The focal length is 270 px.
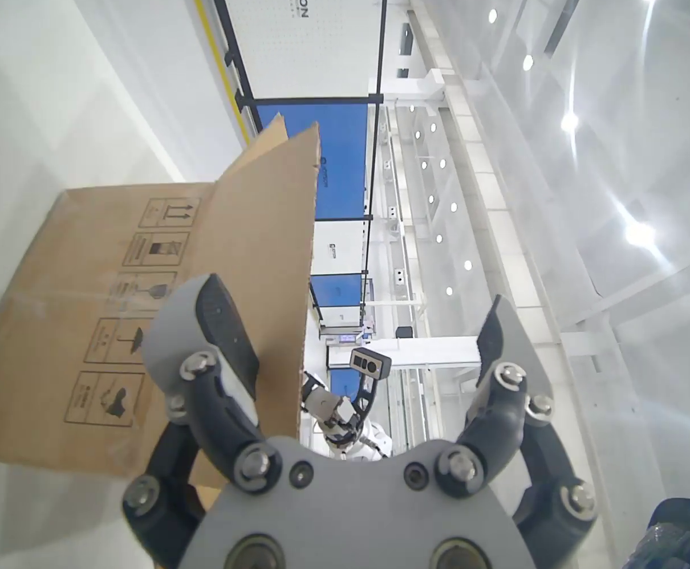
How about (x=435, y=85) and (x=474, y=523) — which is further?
(x=435, y=85)

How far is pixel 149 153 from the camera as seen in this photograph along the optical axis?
15.07 inches

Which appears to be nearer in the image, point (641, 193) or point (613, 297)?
point (641, 193)

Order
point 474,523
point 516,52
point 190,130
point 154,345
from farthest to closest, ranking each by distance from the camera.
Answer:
point 516,52 → point 190,130 → point 154,345 → point 474,523

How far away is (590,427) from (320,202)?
5.17m

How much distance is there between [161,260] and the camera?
0.734ft

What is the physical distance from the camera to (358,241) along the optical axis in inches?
151.21

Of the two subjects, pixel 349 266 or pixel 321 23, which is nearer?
pixel 321 23

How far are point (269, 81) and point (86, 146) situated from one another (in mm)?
2319

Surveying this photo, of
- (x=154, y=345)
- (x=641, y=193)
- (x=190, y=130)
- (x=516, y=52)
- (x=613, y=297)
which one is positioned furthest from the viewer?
(x=516, y=52)

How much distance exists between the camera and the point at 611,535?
3.26 meters

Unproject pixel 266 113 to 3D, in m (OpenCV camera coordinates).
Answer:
(-0.665, -1.440, 2.264)

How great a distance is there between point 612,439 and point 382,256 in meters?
5.62

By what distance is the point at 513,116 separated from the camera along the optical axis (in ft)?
15.65

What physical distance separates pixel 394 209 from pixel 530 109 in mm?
3740

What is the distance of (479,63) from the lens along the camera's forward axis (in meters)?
5.42

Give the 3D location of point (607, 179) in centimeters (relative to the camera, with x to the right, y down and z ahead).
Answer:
(353.2, -142.4, 330.0)

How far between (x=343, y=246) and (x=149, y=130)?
11.719 feet

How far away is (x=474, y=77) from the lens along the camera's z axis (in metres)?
5.59

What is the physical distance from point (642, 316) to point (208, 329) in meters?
4.86

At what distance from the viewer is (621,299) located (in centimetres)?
326.8

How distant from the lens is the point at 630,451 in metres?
3.14

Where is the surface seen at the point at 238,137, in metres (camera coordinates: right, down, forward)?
(-0.895, -1.240, 2.281)
